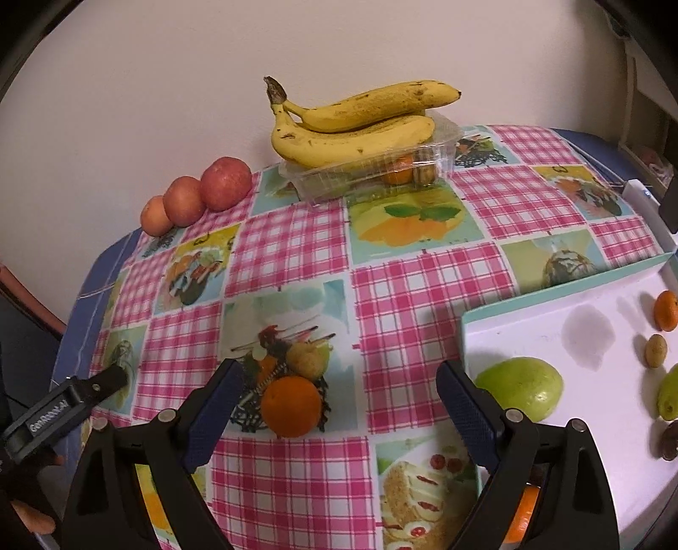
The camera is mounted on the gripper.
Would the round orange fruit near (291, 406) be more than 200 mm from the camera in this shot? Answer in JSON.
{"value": false}
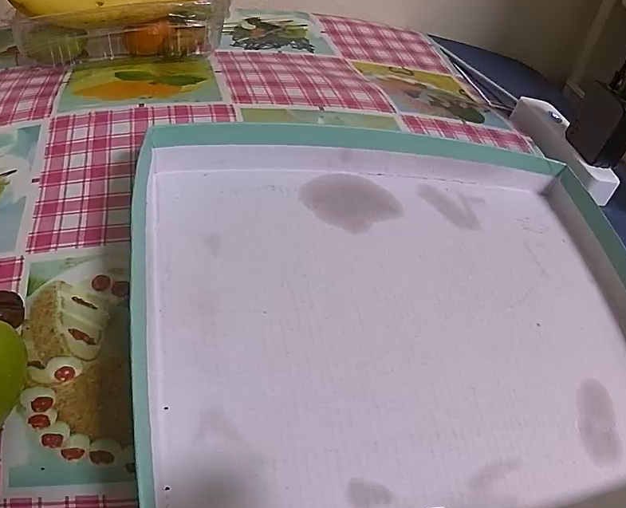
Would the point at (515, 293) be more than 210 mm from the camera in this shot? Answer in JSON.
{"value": true}
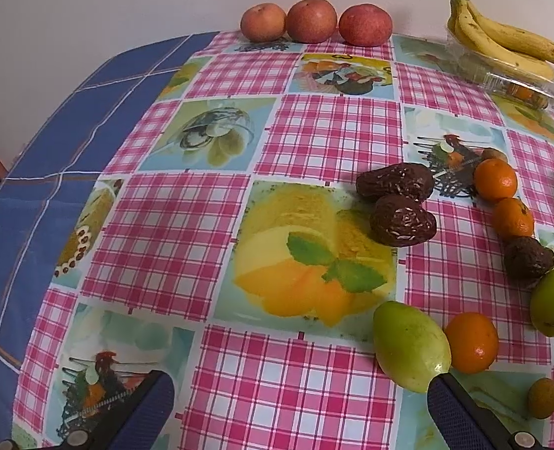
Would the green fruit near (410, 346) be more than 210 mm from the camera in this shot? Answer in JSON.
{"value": false}
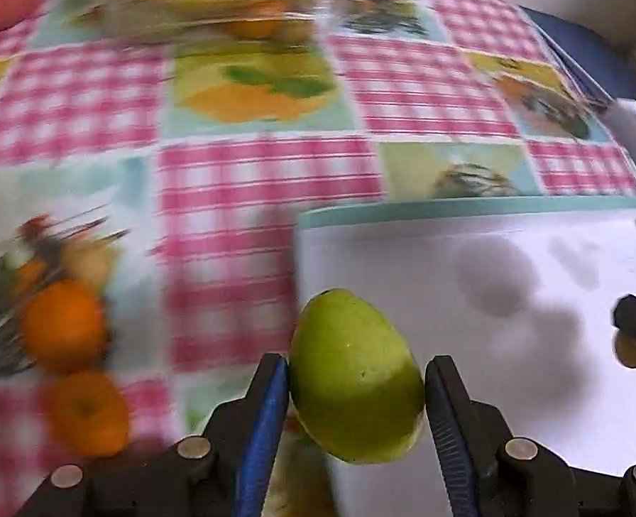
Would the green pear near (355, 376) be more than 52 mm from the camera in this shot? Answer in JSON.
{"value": true}
